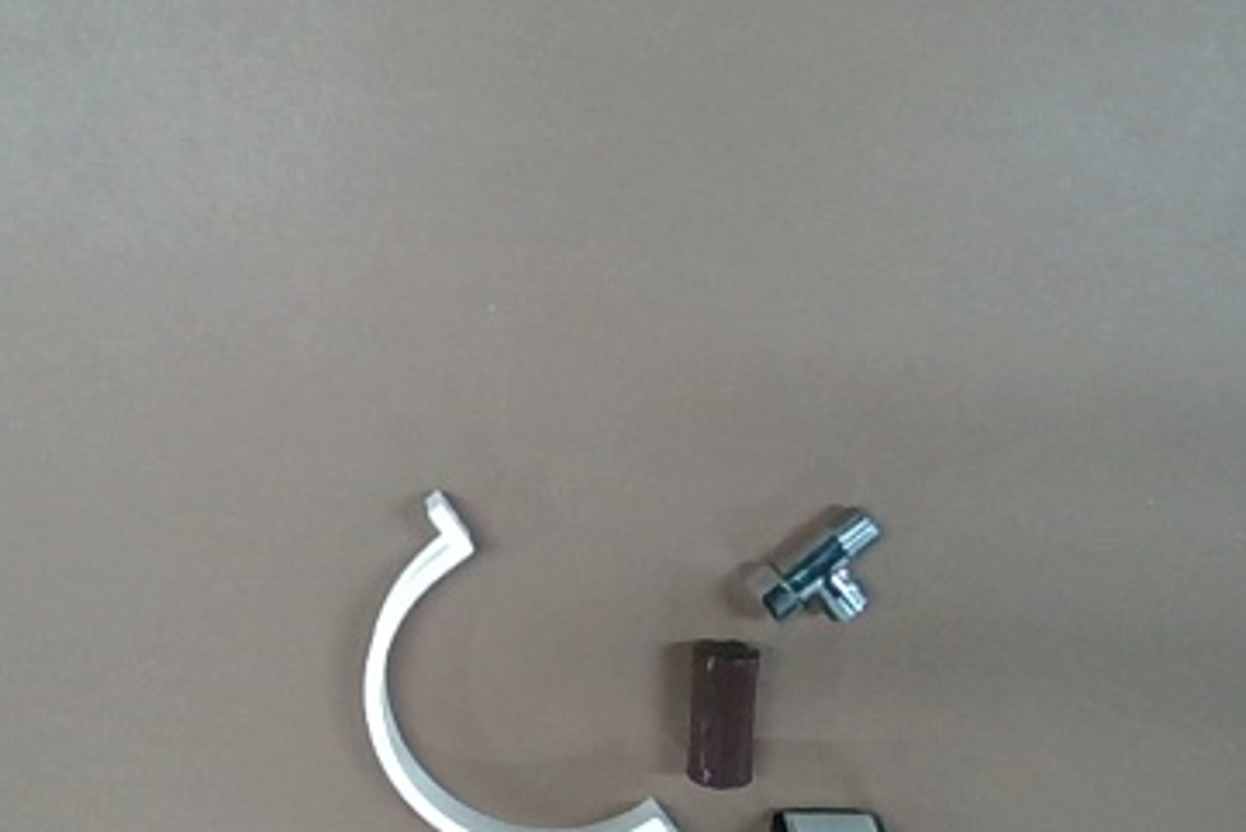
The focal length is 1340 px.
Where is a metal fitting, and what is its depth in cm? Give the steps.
Pixel: (812, 578)
Endpoints: (807, 547), (855, 615)
Apparent size = sqrt((855 - 807)**2 + (615 - 547)**2) = 83 px
Physical size ~ 3.7 cm
Depth = focal length * physical size / apparent size = 1340 * 3.7 / 83 = 59.7 cm
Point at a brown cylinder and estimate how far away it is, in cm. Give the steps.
Pixel: (719, 726)
Endpoints: (719, 788), (726, 640)
Apparent size = sqrt((726 - 719)**2 + (788 - 640)**2) = 148 px
Physical size ~ 6.6 cm
Depth = focal length * physical size / apparent size = 1340 * 6.6 / 148 = 59.8 cm
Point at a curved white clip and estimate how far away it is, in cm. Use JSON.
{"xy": [467, 826], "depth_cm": 60.5}
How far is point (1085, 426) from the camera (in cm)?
57.3
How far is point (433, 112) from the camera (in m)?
0.546
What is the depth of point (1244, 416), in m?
0.571
